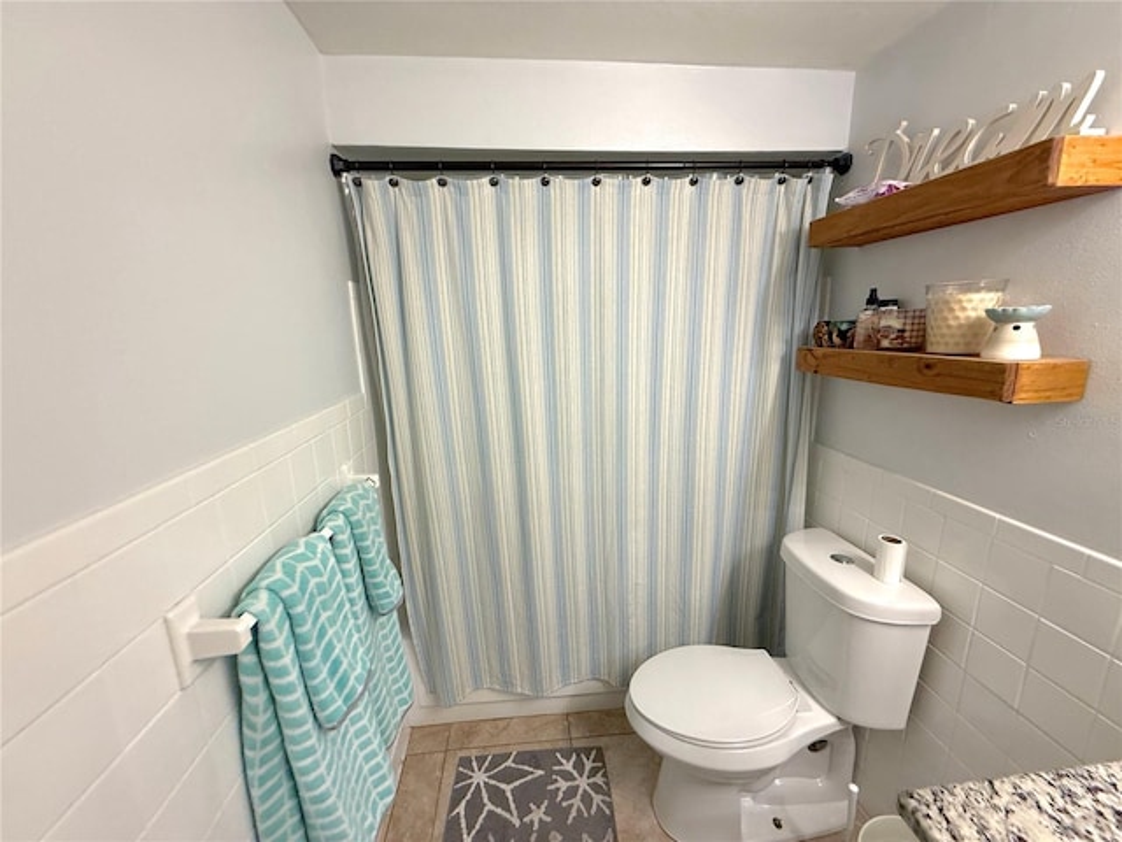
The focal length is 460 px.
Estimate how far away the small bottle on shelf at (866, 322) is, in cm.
116.4
